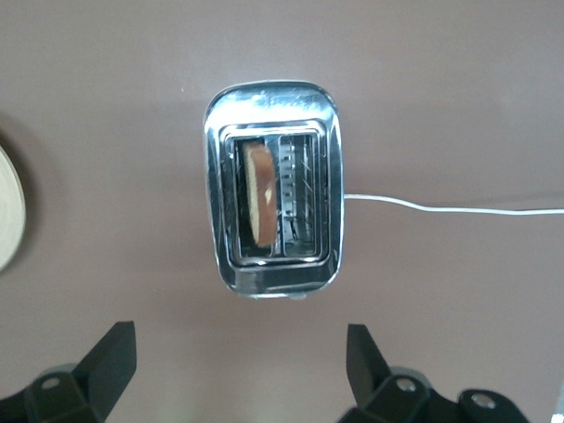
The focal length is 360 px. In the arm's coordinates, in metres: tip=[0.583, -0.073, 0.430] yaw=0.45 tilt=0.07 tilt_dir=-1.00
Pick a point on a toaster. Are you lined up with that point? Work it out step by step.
Toaster: at (272, 190)
Going straight down, the gripper lands at: (254, 220)
Error right in the picture ≈ 0.019 m
Error up in the picture ≈ 0.034 m
Picture right, in the arm's axes = (cos(yaw), sin(yaw)) = (cos(0.45), sin(0.45)) = (0.900, 0.435)
Picture up, in the arm's axes = (-sin(yaw), cos(yaw)) = (-0.435, 0.900)
Move = error right * picture right + error up * picture up = 0.019 * (0.900, 0.435) + 0.034 * (-0.435, 0.900) = (0.002, 0.039) m
Goal = tip + move = (0.583, -0.073) + (0.002, 0.039) = (0.585, -0.034) m
Distance to move = sqrt(0.002^2 + 0.039^2) = 0.039 m
Lined up (within 0.02 m)? 0.039 >= 0.02, so no
